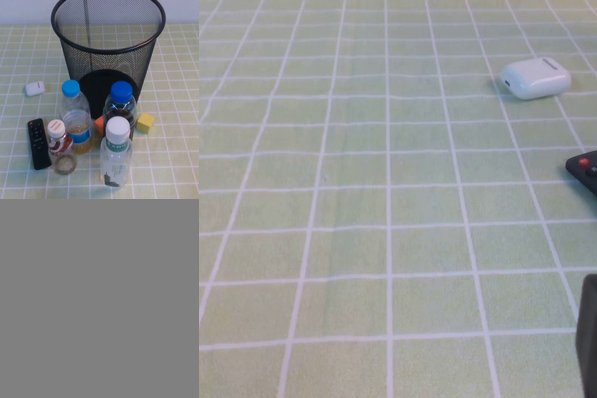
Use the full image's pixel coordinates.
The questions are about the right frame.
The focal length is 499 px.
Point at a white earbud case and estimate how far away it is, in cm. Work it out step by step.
Position in the image: (535, 76)
Endpoints: (504, 84), (568, 72)
Apparent span = √((568 - 504)² + (84 - 72)²) = 65 px
Real span ≈ 5.3 cm
Depth = focal length × real span / apparent span = 499 × 5.3 / 65 = 40.7 cm
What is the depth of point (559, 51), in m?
0.498
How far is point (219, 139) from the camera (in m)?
0.376
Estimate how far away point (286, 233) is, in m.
0.303
